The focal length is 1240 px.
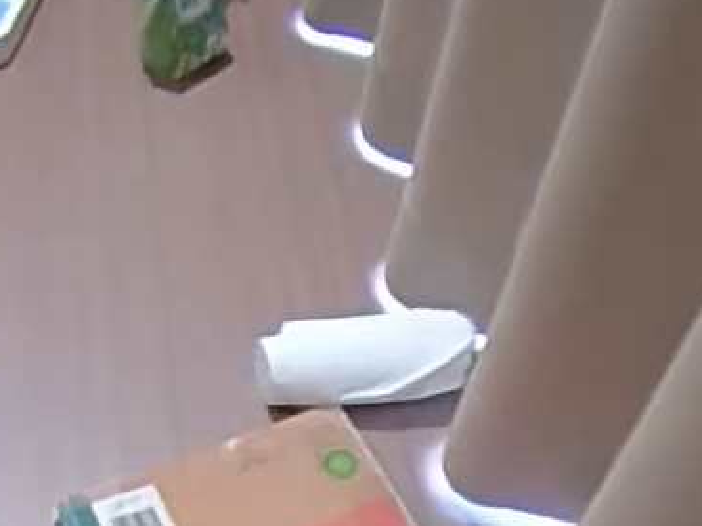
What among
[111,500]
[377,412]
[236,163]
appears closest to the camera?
[111,500]

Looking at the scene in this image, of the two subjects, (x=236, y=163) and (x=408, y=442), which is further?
(x=236, y=163)

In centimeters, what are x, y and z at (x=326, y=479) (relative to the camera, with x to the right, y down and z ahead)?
(-1.5, 12.6, 72.1)

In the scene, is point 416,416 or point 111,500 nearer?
point 111,500

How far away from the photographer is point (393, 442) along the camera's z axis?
30.71 inches

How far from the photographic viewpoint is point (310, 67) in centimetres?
113.1

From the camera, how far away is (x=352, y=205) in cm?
120.5

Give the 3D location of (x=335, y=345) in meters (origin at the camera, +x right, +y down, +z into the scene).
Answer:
(-0.010, 0.051, 0.773)

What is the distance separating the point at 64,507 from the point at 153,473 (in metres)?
0.055

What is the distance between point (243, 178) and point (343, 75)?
14.1cm

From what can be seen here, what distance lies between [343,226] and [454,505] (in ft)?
1.706

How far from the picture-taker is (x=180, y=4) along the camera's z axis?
932 mm

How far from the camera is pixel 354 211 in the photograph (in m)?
1.209

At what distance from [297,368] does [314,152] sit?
0.452 meters

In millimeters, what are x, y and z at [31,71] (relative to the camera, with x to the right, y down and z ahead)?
(-312, -187, 1196)

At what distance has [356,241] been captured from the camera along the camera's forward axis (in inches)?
48.20

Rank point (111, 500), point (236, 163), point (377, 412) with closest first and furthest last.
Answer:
1. point (111, 500)
2. point (377, 412)
3. point (236, 163)

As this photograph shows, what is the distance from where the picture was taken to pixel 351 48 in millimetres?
1026

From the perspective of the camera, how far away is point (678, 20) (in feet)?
1.726

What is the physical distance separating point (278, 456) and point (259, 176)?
50.0 centimetres

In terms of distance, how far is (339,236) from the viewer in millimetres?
1224

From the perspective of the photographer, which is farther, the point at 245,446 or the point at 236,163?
the point at 236,163
